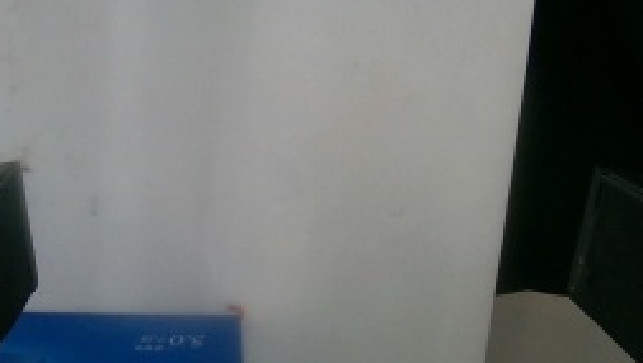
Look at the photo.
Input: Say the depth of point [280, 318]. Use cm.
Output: 30.9 cm
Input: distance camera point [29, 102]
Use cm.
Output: 25.7 cm
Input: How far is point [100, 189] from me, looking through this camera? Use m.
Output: 0.273 m
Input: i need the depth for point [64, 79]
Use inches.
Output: 10.1 in
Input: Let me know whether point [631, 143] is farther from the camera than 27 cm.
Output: Yes
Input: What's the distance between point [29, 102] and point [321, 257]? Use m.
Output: 0.172 m
